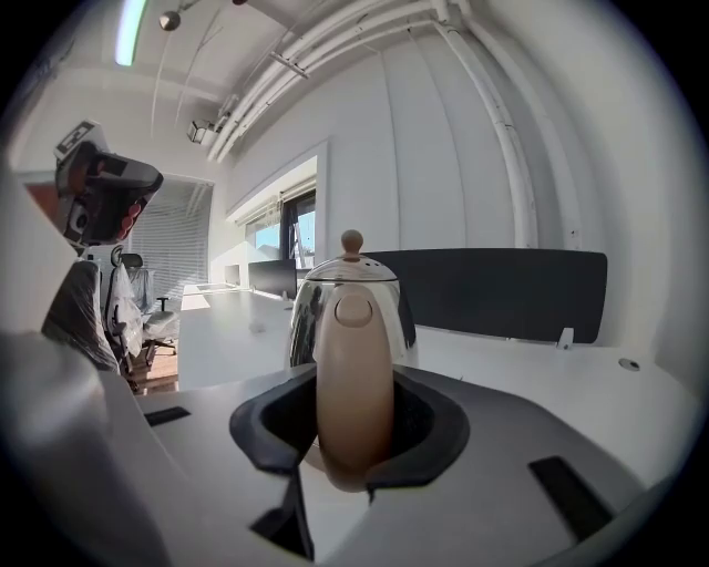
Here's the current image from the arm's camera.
Query: Checking: how far is the point at (358,138) from my camera right now? Answer in inches. Format: JSON
Result: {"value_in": 34.3}
Query: Checking: how far is the point at (258,254) from my camera right now? Answer in inches. Format: JSON
Result: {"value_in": 84.0}
Query: Checking: how far is the point at (349,191) from my camera right now? Answer in inches. Format: JSON
Result: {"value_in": 37.1}
Query: Checking: how far is the point at (266,263) from my camera right now? Answer in inches. Format: JSON
Result: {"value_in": 44.8}
Query: Checking: how far is the point at (320,240) from my camera right now? Answer in inches. Format: JSON
Result: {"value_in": 41.7}
Query: Checking: how far is the point at (469,268) from my camera right now? Answer in inches. Format: JSON
Result: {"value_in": 16.0}
Query: distance the point at (432,261) and the point at (320,240)
Answer in inches. Format: JSON
Result: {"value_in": 30.3}
